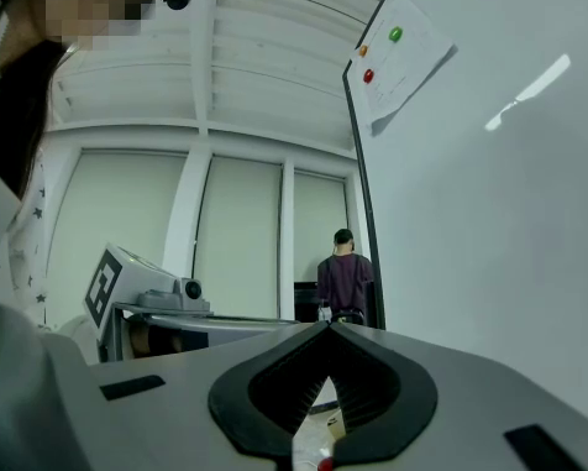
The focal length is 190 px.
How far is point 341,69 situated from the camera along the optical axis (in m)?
1.218

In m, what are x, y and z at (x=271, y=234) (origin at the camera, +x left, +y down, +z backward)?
(0.221, -0.011, -1.810)

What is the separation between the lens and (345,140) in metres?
1.891

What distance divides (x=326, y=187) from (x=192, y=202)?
4.478ft

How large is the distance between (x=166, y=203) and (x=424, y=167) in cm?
204.9

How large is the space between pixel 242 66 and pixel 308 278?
2016 millimetres

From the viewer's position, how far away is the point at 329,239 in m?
1.921

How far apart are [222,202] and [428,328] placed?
187.3 centimetres

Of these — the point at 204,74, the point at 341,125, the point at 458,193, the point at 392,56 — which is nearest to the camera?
the point at 458,193

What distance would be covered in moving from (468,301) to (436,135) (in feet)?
0.526

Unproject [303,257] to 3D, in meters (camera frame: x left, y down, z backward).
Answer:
(-0.088, 0.220, -1.838)

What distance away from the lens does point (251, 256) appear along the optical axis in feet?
5.720

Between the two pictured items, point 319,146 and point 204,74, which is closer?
point 204,74

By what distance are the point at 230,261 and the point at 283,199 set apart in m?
0.761

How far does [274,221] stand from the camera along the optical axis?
183.7 cm

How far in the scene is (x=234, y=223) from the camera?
69.57 inches

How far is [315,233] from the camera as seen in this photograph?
6.260 ft

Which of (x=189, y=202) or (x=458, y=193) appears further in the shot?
(x=189, y=202)

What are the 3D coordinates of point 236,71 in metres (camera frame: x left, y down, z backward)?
(0.554, -1.388, -1.283)

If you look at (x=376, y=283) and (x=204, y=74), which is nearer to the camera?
(x=376, y=283)

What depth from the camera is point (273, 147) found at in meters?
1.811

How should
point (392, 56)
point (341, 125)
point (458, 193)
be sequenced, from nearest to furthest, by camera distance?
1. point (458, 193)
2. point (392, 56)
3. point (341, 125)

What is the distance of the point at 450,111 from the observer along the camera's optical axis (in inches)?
4.52
